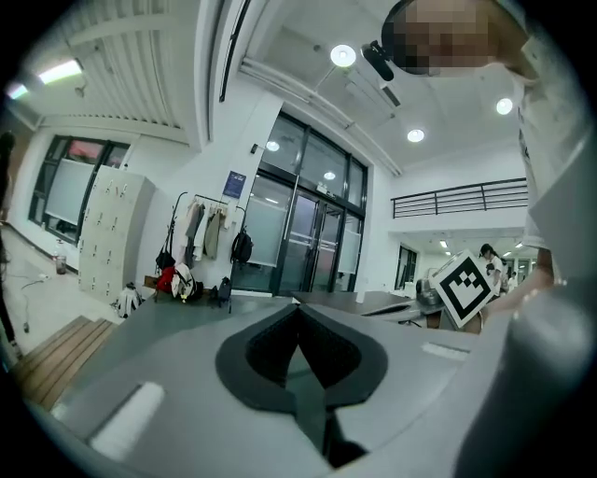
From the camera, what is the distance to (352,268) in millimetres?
4218

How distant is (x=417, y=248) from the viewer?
637.0cm

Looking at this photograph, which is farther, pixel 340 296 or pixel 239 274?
pixel 239 274

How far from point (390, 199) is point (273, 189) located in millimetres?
4587

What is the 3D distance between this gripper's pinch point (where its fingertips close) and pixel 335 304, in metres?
0.824

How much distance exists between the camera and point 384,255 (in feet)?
15.100

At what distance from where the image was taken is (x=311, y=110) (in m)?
3.046

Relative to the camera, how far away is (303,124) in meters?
3.351

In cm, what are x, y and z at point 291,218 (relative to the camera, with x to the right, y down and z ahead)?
(-19.6, -44.1, 313.1)

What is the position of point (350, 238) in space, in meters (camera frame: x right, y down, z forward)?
(1.525, -0.001, 4.160)

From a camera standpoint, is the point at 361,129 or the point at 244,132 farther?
the point at 361,129

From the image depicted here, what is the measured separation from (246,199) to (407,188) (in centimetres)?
570.0

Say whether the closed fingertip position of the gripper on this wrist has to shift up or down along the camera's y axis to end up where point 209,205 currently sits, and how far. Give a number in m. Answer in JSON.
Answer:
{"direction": "up", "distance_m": 0.522}

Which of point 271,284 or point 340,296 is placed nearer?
point 340,296

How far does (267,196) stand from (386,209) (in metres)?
4.309

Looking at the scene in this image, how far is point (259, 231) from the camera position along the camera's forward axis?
2.825 metres

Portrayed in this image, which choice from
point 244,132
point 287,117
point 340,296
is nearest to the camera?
point 340,296

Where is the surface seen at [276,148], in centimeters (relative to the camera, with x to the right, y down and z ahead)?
(-55.9, -212.4, 298.6)

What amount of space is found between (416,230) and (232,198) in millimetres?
5458

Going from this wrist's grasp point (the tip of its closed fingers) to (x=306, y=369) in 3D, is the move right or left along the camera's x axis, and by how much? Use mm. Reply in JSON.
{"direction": "right", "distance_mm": 47}

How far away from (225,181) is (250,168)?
542 mm

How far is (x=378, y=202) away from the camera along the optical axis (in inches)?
173.46

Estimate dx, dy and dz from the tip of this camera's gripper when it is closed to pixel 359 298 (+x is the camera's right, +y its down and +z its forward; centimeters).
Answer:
(42.1, 37.9, 82.2)

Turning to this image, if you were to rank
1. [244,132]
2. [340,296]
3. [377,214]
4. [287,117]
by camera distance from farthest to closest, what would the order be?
[377,214]
[287,117]
[244,132]
[340,296]

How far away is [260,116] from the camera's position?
2460mm

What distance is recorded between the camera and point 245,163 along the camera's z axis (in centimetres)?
234.7

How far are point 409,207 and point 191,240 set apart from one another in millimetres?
6217
